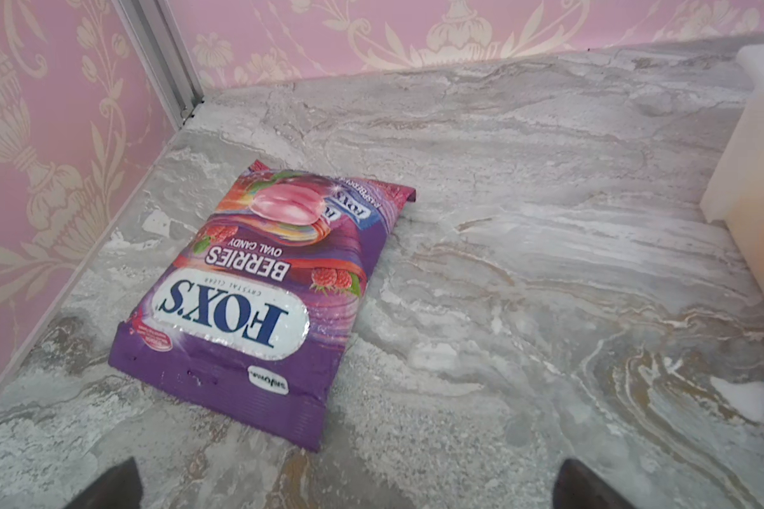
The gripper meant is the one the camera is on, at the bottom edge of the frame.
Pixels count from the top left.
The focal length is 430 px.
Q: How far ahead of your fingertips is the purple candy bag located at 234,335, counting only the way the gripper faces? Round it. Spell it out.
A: Eleven centimetres.
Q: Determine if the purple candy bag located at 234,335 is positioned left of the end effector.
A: Yep.
